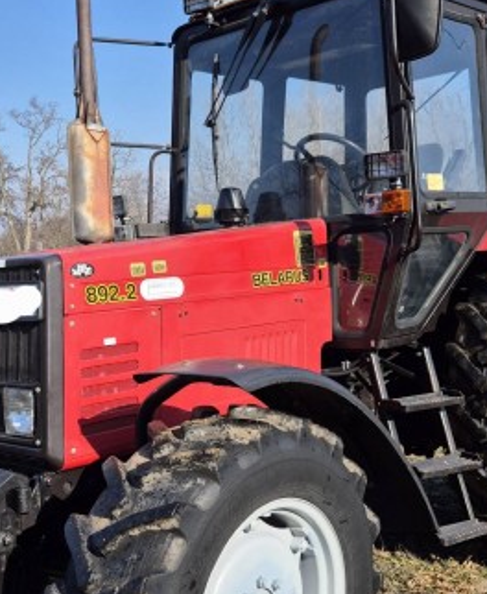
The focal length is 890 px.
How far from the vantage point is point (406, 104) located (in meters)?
3.46

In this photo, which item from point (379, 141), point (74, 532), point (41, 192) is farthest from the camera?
point (41, 192)

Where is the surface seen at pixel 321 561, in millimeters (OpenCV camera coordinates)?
(249, 844, 2860)

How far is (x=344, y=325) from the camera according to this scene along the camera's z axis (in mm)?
3853

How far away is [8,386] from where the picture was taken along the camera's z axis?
10.2ft

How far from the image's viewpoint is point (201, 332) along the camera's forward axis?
11.2ft

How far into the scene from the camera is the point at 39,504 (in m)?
2.95

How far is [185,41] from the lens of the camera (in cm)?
439

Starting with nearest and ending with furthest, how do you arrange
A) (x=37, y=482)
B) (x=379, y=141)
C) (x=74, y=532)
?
1. (x=74, y=532)
2. (x=37, y=482)
3. (x=379, y=141)

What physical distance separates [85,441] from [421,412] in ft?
5.44

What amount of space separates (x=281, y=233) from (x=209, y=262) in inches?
15.5

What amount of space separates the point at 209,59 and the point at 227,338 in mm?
1531

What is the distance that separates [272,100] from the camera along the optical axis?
13.5ft

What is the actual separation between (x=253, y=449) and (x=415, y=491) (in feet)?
3.37

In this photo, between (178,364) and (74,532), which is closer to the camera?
(74,532)

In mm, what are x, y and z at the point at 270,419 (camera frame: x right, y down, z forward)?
(81, 374, 2722)

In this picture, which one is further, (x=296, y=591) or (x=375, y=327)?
(x=375, y=327)

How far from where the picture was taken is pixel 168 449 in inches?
100

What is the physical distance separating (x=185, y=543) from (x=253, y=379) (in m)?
0.59

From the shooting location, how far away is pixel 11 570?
2.95 m

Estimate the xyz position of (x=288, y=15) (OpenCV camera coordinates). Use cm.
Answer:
(20, -126, 397)

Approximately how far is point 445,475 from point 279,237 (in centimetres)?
118
